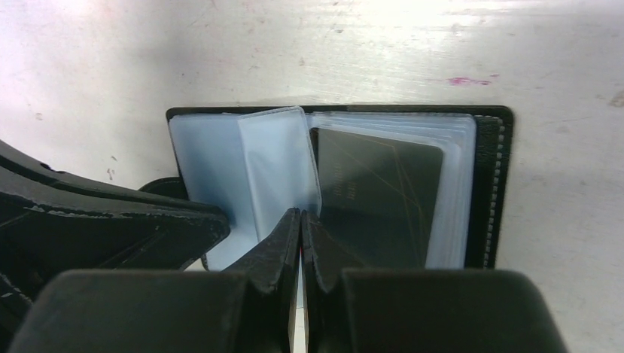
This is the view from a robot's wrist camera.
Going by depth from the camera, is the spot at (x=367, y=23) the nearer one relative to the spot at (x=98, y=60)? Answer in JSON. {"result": true}
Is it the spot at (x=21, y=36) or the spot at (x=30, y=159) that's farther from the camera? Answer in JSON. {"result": "spot at (x=21, y=36)"}
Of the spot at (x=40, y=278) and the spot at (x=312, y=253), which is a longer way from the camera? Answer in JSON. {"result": "spot at (x=40, y=278)"}
